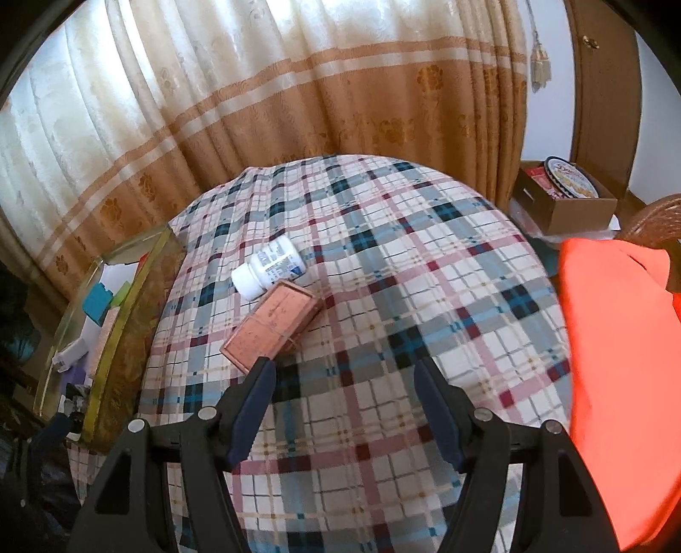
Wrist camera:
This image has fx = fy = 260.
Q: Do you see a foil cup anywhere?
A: Nope.
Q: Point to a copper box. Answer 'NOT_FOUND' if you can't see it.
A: (272, 325)
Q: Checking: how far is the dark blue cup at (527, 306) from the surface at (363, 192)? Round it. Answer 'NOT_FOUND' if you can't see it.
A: NOT_FOUND
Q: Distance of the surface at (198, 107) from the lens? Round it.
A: 16in.
